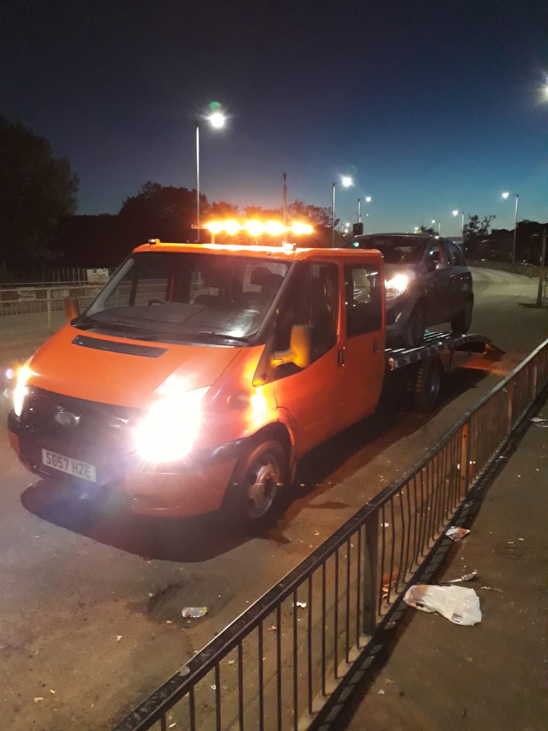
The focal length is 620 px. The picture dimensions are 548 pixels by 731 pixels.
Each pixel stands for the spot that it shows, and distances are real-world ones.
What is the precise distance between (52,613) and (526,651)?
2739 mm

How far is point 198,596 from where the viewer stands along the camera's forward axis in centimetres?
395

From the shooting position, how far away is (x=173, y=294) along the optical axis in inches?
236

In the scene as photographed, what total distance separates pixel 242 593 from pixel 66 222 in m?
54.2

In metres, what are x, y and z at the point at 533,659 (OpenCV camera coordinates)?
(1.39, 1.58, 3.30)

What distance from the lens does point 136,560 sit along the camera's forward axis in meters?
4.35

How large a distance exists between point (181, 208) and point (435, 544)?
58792 millimetres

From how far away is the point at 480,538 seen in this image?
4.75 m

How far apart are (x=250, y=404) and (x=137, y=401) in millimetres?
820

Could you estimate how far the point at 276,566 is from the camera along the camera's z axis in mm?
4332

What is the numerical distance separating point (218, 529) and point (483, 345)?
24.5 feet

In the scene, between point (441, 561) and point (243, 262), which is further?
point (243, 262)

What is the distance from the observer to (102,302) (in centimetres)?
564

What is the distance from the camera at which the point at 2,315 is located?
14.8 m

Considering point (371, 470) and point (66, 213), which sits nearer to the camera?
point (371, 470)

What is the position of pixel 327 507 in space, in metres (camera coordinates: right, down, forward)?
(0.47, 1.24, 5.41)

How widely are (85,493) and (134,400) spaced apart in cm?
79

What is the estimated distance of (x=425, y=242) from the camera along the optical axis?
10.3m

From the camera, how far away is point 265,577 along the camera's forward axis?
13.7ft

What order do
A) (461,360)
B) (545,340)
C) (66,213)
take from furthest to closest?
(66,213)
(545,340)
(461,360)

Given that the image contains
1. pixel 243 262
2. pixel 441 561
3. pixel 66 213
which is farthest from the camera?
pixel 66 213

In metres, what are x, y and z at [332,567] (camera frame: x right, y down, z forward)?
(0.41, 1.44, 4.38)
